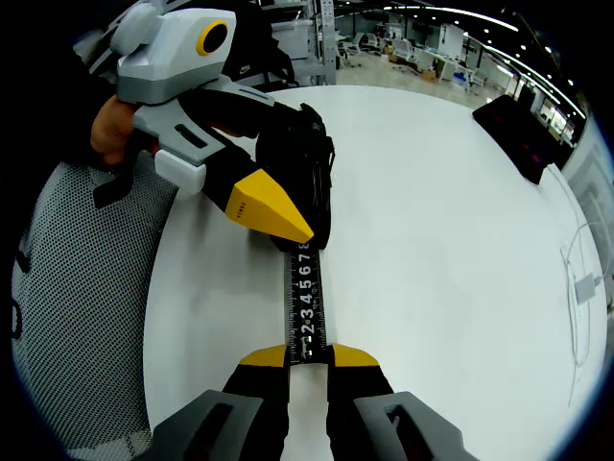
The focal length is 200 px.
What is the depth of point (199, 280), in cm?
15.7
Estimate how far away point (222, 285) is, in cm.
15.4
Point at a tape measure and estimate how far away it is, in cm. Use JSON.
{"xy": [305, 327], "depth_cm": 11.3}
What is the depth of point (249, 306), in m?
0.14
